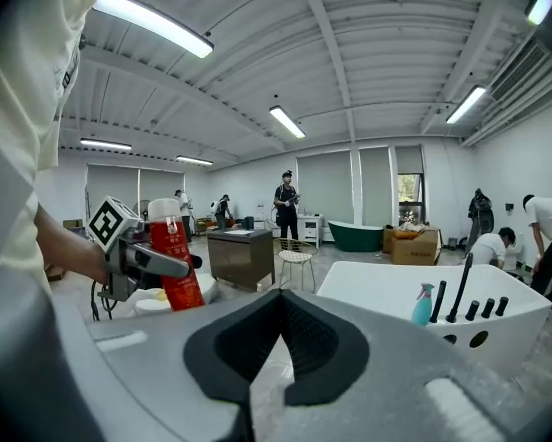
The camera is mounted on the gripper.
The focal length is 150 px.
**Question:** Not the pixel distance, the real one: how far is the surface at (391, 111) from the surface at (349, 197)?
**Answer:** approx 2.13 m

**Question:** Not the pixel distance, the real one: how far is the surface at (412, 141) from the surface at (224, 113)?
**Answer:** approx 4.08 m

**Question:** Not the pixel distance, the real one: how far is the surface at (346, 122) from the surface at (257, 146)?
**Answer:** approx 2.46 m

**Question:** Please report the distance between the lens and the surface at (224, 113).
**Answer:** About 2.08 m.

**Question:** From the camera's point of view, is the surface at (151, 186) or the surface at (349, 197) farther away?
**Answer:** The surface at (151, 186), it's more distant.

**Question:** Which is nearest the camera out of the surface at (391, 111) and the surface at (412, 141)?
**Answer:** the surface at (391, 111)

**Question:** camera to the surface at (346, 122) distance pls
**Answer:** 2.65 m or so.

